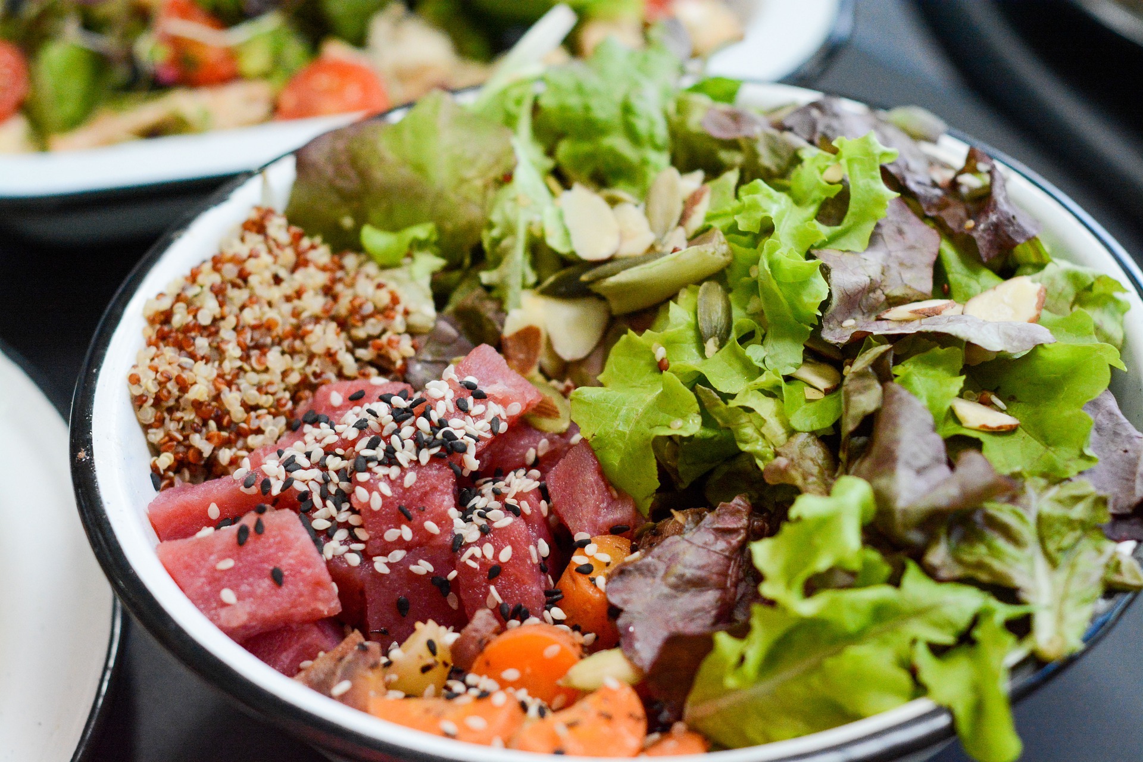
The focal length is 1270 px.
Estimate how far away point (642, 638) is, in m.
0.197
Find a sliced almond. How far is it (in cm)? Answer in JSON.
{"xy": [574, 324], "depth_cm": 24.5}
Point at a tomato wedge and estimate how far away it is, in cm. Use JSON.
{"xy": [333, 90], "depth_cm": 37.9}
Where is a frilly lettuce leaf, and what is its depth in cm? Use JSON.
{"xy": [825, 661], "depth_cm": 18.3}
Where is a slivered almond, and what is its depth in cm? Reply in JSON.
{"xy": [921, 310], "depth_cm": 21.9}
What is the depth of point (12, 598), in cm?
24.0
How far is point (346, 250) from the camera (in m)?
0.268
